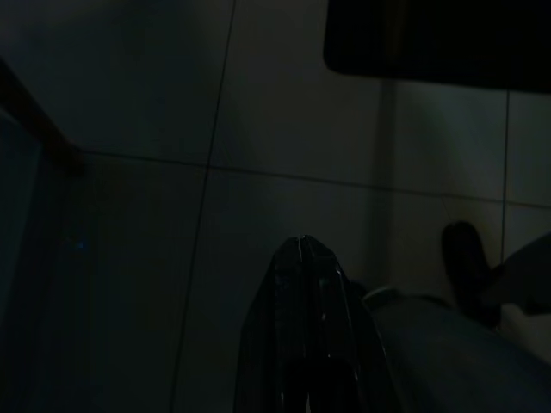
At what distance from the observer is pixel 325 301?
0.237ft

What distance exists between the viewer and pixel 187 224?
2.284 ft

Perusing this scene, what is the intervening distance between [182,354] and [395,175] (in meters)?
0.555

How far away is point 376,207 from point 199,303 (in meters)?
0.402

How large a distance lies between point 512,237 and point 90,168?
0.881m

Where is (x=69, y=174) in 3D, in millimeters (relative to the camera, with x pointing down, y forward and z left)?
(-73, 713, 429)

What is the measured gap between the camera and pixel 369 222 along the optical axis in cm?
69.0

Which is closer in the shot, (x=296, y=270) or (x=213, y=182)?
(x=296, y=270)

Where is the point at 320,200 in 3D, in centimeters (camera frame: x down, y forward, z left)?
(-1.8, 69.7, -9.5)

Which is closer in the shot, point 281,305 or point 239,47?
point 281,305

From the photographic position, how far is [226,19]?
0.757 metres

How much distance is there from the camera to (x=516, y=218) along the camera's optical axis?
687 mm

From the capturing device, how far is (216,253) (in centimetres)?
68.7

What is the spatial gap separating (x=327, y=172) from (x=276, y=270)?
0.637 metres

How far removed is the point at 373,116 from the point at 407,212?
0.702 feet

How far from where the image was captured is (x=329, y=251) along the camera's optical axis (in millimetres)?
94

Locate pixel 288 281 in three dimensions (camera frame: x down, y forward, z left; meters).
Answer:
(0.017, 0.078, -0.003)

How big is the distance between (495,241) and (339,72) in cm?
47.4

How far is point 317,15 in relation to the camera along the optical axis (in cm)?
75.5

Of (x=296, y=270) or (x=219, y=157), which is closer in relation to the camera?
(x=296, y=270)

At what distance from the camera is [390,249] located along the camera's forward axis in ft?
2.241
